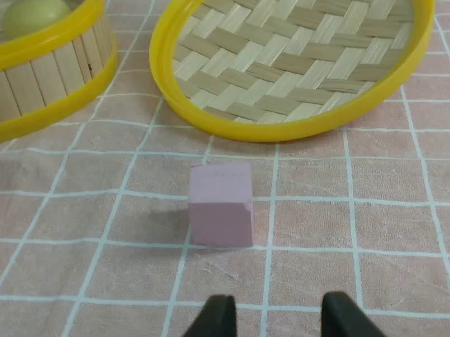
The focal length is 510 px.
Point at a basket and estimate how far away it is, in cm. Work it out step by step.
Pixel: (276, 62)
Opposite edges: (150, 66), (416, 66)
Size in pixels = 416 - 150 = 266 px
True size ≈ 21.0 cm
Distance from the camera = focal length × true size / size in pixels = 510 × 21.0 / 266 = 40.3 cm
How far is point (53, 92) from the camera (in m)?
0.388
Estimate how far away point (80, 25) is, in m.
0.389
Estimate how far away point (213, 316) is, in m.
0.102
